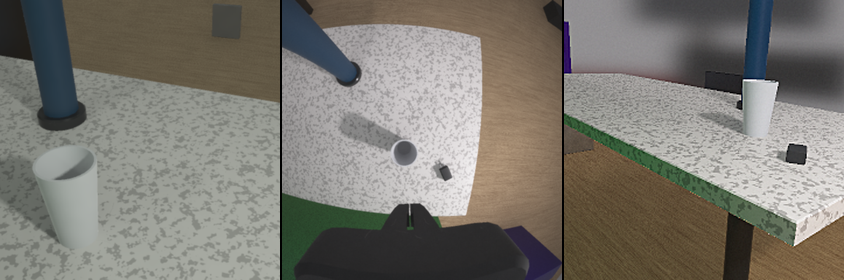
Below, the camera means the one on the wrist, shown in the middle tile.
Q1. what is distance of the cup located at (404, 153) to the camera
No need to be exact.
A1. 514 mm

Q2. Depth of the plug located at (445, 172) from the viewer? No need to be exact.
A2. 519 mm

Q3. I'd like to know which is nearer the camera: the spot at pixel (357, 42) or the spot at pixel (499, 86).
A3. The spot at pixel (357, 42)

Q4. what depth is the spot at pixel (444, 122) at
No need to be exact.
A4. 525 mm

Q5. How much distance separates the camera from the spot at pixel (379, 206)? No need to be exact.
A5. 525 mm

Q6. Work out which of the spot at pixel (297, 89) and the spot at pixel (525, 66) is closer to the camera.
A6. The spot at pixel (297, 89)

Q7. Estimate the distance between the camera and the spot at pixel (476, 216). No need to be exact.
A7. 1400 mm

